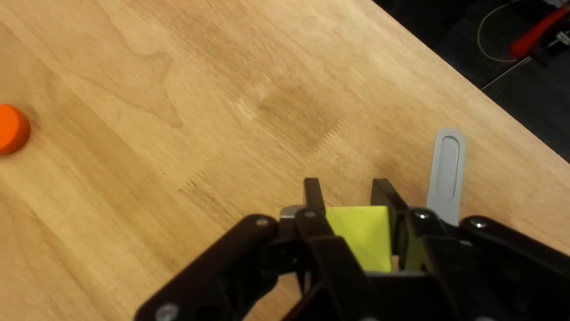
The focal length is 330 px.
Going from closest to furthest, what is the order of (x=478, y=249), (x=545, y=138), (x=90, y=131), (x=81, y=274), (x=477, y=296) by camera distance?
(x=477, y=296) → (x=478, y=249) → (x=81, y=274) → (x=90, y=131) → (x=545, y=138)

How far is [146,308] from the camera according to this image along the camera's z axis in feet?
0.266

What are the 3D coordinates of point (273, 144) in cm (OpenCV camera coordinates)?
(-1.0, -1.4, 24.8)

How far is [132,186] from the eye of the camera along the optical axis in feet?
0.776

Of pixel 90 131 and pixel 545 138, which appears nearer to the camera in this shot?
pixel 90 131

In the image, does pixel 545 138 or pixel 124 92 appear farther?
pixel 545 138

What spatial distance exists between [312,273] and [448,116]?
214 millimetres

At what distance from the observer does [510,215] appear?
246mm

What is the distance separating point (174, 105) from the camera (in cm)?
25.1

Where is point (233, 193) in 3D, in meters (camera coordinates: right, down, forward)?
(-0.039, 0.022, 0.239)

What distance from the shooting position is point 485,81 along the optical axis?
3.724 ft

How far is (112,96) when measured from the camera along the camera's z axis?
0.818 ft

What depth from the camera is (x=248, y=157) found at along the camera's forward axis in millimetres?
245

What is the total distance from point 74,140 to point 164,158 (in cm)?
6.8

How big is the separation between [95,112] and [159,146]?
2.20 inches

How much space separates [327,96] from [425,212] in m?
0.151

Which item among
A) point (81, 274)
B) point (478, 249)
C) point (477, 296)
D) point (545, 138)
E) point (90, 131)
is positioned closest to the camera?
point (477, 296)

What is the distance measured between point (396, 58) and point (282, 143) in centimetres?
11.9

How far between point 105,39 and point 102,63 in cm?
2.1

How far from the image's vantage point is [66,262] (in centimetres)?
22.4

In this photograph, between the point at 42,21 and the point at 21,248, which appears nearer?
the point at 21,248

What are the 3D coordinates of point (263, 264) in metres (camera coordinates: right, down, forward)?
(-0.008, 0.036, 0.117)

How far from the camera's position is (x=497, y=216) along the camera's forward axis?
24.5 cm
